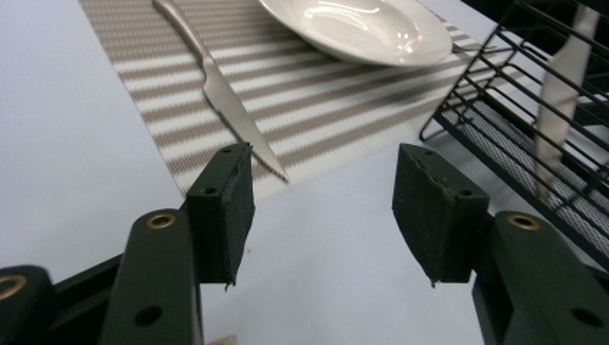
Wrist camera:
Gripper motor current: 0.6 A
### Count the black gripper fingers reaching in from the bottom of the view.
two

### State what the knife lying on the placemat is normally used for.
cutting food

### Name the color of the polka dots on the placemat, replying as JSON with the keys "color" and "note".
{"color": null, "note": "The placemat has stripes, not polka dots."}

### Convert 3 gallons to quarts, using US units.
12 quarts

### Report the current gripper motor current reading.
0.6 A

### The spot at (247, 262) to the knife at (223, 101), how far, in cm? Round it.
12 cm.

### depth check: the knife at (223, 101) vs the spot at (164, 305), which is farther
The knife at (223, 101).

